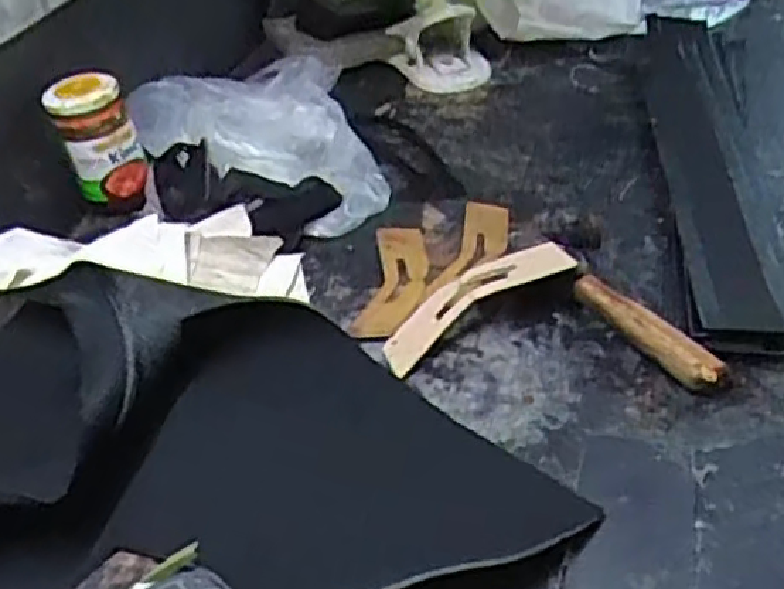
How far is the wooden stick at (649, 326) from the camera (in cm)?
58.1
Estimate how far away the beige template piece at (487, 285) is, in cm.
61.1
